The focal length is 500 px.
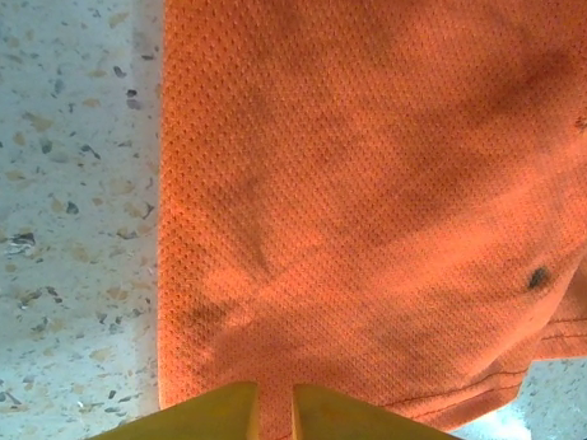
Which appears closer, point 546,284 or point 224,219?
point 224,219

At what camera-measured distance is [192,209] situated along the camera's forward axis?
0.096 meters

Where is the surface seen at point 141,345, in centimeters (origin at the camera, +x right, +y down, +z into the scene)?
(-3.4, 2.8, 10.8)

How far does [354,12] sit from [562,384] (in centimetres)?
20.0

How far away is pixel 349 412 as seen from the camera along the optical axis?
0.251ft

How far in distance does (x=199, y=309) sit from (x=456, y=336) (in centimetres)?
8.2

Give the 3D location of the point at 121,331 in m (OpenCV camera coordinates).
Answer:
(-0.037, 0.024, 0.104)

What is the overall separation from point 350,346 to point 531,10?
3.66 inches

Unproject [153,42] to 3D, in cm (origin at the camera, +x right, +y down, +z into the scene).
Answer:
(-2.4, -3.1, 8.5)

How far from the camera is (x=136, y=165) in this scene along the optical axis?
92mm

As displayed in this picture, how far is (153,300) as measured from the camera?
4.14 inches

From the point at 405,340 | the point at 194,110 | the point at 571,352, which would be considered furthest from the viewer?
the point at 571,352

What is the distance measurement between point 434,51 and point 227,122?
0.051m

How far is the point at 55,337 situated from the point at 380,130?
3.22 inches

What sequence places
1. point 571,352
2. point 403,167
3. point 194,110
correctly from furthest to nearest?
point 571,352, point 403,167, point 194,110

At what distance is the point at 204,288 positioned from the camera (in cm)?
10.3

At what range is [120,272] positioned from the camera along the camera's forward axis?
3.88 inches

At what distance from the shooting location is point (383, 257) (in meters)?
0.125

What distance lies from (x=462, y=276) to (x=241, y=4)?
0.096 meters

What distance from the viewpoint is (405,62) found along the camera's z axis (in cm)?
10.9

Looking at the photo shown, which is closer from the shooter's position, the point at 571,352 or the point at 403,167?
the point at 403,167

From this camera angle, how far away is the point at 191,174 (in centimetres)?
9.3

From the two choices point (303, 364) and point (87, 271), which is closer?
point (87, 271)
